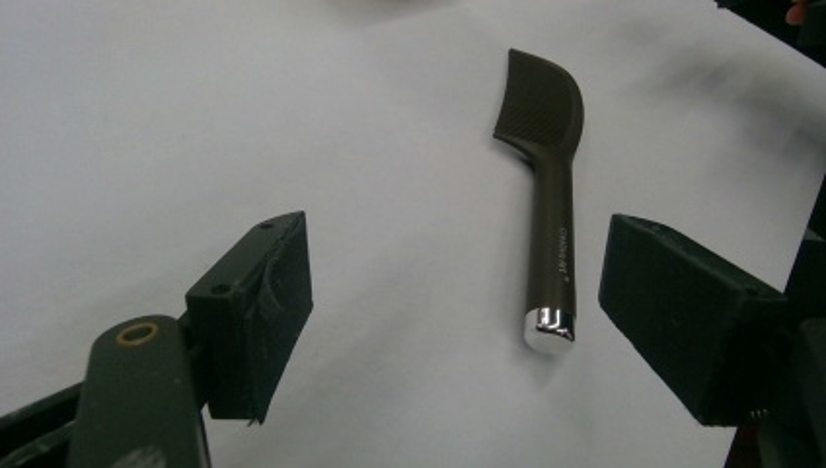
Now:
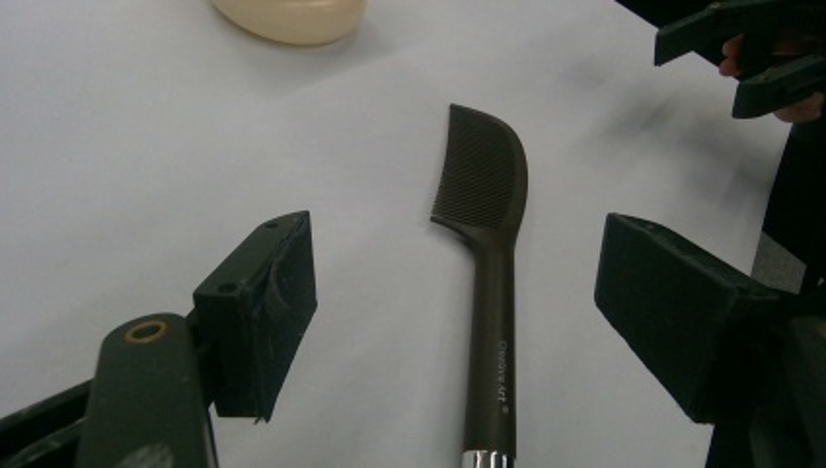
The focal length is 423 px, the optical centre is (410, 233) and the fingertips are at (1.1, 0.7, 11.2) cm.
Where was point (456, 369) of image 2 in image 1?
[516, 258]
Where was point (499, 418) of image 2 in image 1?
[561, 284]
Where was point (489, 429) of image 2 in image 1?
[552, 292]
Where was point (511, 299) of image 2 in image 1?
[569, 201]
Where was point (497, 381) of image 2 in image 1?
[558, 257]
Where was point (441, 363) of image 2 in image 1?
[502, 252]
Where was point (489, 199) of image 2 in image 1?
[548, 124]
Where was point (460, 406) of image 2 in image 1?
[520, 288]
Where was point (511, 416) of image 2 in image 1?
[571, 285]
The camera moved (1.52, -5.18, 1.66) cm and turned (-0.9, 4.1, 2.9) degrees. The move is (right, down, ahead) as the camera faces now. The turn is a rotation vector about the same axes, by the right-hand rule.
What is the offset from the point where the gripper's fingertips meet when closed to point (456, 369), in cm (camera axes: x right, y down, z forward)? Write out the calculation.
In image 1: (516, 258)
Lens distortion: small
Corrected for the turn = (516, 258) rotated by (0.9, -4.1, -2.9) degrees = (485, 246)
Shift in y = 246 - 369 = -123 px
Pixels from centre = 246 - 233 = 13 px
Depth = (focal length * move down - pixels from centre * move ahead) / shift = (423 * (-5.18) - 13 * 1.66) / (-123) = (-2191.14 - 21.58) / (-123) = -2212.72 / (-123) = 18.0 cm
Right of the camera = (x - centre x) * depth / focal length = (456 - 410) * 18.0 / 423 = 2.0 cm
Down from the camera = (y - centre y) * depth / focal length = (369 - 233) * 18.0 / 423 = 5.8 cm
Offset = (right, down, depth) - fingertips = (2.0, 5.8, 18.0) - (1.1, 0.7, 11.2) = (0.9, 5.1, 6.8) cm
Is that point where the fingertips would close? no
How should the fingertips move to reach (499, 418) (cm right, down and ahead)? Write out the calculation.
In image 1: (561, 284)
Lens distortion: small
Corrected for the turn = (561, 284) rotated by (0.9, -4.1, -2.9) degrees = (530, 269)
Shift in y = 269 - 418 = -149 px
Pixels from centre = 269 - 233 = 36 px
Depth = (focal length * move down - pixels from centre * move ahead) / shift = (423 * (-5.18) - 36 * 1.66) / (-149) = (-2191.14 - 59.76) / (-149) = -2250.9 / (-149) = 15.1 cm
Right of the camera = (x - centre x) * depth / focal length = (499 - 410) * 15.1 / 423 = 3.2 cm
Down from the camera = (y - centre y) * depth / focal length = (418 - 233) * 15.1 / 423 = 6.6 cm
Offset = (right, down, depth) - fingertips = (3.2, 6.6, 15.1) - (1.1, 0.7, 11.2) = (2.1, 5.9, 3.9) cm
Is that point where the fingertips would close? no
